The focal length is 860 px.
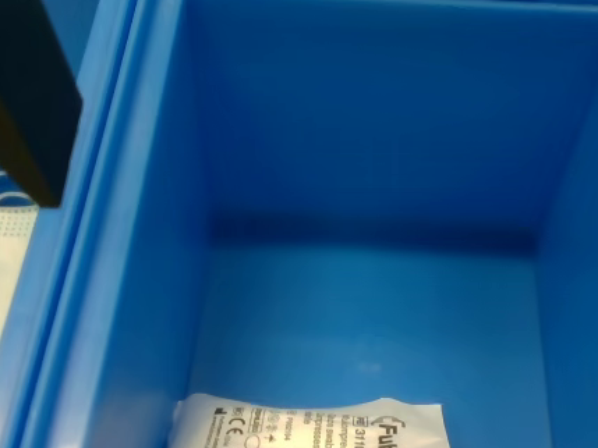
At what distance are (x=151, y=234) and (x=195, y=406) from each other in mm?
85

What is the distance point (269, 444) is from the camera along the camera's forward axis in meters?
0.28

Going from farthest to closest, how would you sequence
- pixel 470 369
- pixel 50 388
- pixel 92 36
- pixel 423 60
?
pixel 470 369 → pixel 423 60 → pixel 92 36 → pixel 50 388

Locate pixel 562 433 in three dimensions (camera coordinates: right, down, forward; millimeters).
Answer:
(91, 72, 296)

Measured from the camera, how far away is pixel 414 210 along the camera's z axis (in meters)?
0.34

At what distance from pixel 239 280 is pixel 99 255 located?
0.13 meters

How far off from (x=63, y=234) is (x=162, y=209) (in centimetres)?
4.4

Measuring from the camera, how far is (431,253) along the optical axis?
1.147 feet

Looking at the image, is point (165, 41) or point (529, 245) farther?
point (529, 245)

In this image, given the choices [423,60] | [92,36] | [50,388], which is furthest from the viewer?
[423,60]

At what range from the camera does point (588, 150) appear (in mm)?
287

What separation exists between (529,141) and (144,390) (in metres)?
0.16

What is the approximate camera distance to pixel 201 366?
31.8cm

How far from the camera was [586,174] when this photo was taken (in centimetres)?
28.8

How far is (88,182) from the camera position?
21.6 centimetres

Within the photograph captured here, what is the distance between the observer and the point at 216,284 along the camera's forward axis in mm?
338

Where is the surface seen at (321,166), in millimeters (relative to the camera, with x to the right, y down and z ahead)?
(8, -22, 325)

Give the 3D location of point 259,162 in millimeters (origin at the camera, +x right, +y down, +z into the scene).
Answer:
(-15, -23, 324)

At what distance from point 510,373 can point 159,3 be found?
0.599ft

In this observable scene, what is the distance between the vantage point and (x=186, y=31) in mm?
266

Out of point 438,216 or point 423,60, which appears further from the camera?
point 438,216

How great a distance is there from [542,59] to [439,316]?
0.11m
